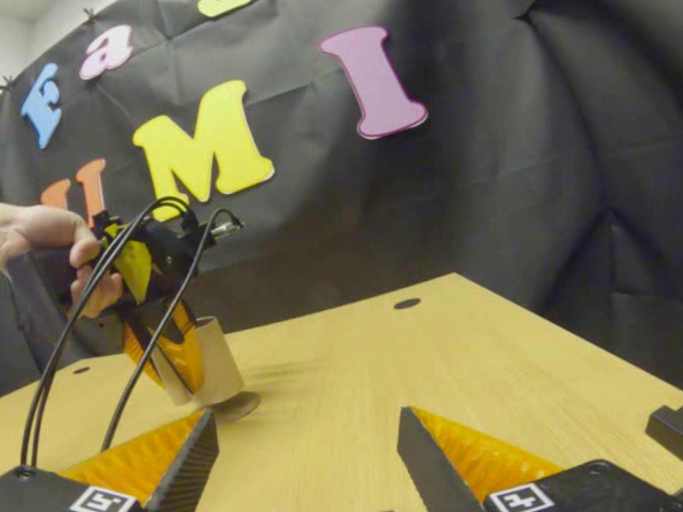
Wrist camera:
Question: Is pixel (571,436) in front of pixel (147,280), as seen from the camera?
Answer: Yes.

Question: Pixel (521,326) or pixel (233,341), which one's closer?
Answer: pixel (521,326)

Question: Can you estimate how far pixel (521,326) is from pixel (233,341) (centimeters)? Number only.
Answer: 56.8

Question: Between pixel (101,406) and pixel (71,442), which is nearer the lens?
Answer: pixel (71,442)

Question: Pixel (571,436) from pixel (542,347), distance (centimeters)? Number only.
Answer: 15.7

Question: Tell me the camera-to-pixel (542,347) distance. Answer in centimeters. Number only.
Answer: 33.1

